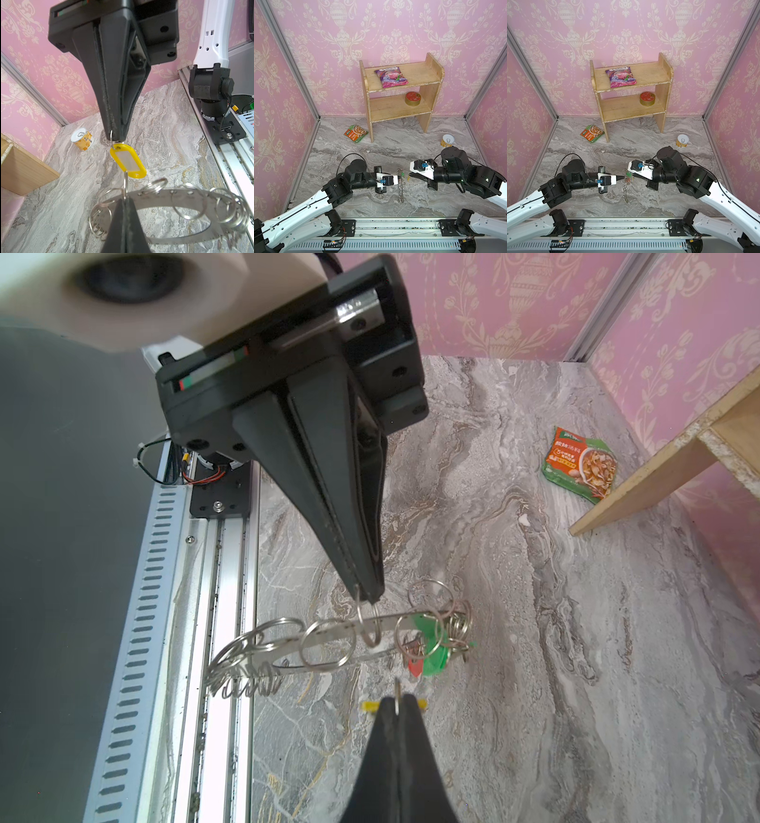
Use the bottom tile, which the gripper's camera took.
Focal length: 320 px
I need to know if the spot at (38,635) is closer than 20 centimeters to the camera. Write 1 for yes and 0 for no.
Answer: 0
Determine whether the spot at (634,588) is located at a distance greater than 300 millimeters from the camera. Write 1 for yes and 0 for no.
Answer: 1
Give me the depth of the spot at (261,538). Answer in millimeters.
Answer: 423 millimeters
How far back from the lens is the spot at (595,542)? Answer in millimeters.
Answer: 484 millimeters
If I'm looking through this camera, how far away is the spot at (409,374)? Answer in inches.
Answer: 5.5 inches
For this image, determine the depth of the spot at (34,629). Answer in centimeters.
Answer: 34.8 centimeters
